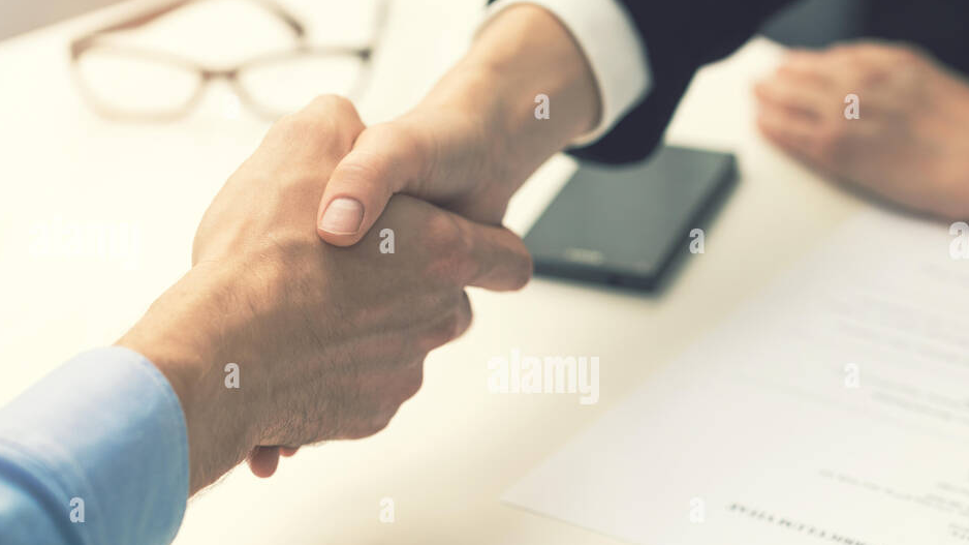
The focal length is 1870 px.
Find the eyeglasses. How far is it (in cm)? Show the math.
Position in the image: (186, 79)
Opposite edges: (76, 77), (372, 52)
Size in the image = sqrt((372 - 76)**2 + (77 - 52)**2) = 297 px
Physical size ~ 13.5 cm
Depth = focal length * physical size / size in the image = 1870 * 13.5 / 297 = 85.0 cm
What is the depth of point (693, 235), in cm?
74.3
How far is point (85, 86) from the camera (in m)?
0.84
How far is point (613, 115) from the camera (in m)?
0.72
